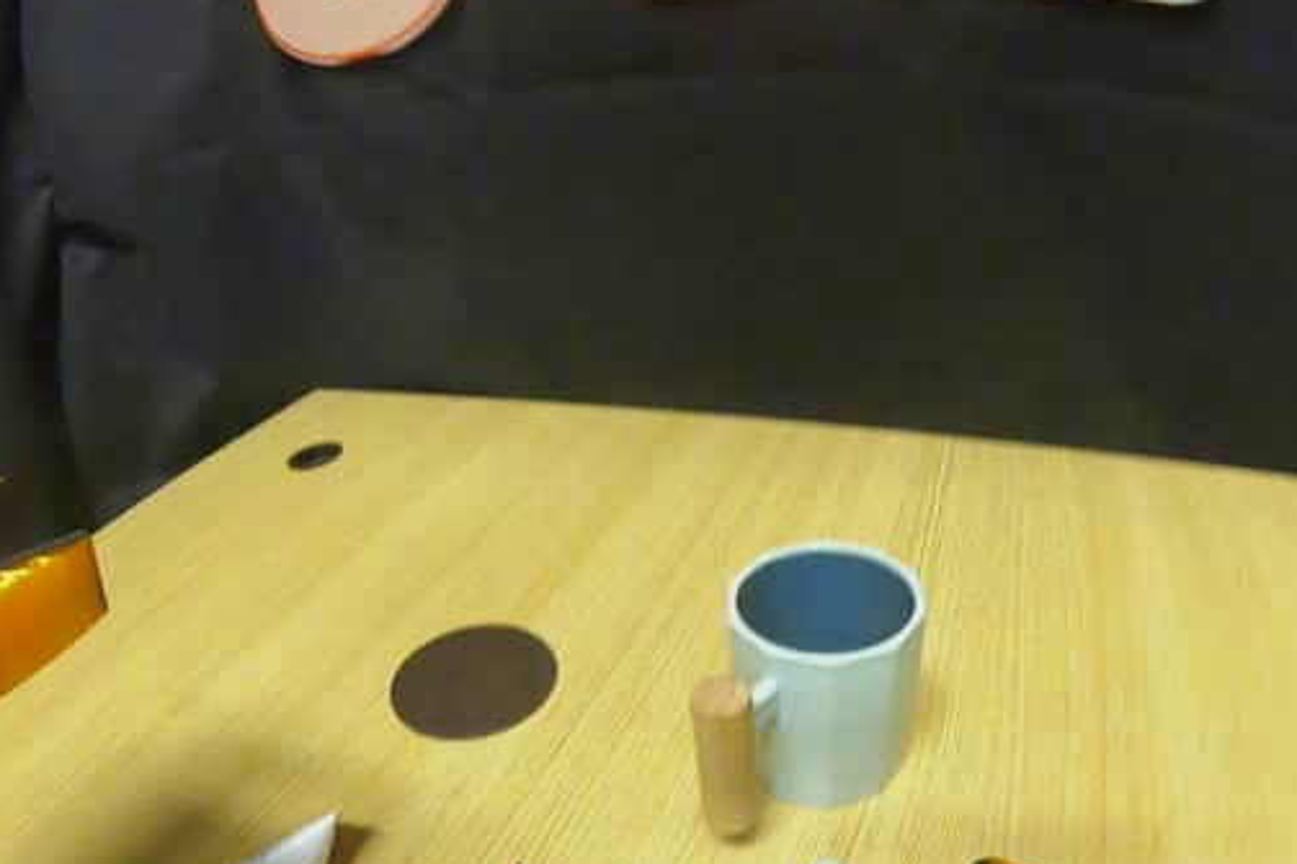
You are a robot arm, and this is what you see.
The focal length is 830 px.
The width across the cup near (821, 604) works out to 3 inches.
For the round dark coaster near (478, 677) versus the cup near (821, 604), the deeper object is the round dark coaster.
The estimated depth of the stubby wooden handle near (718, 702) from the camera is 11 inches.
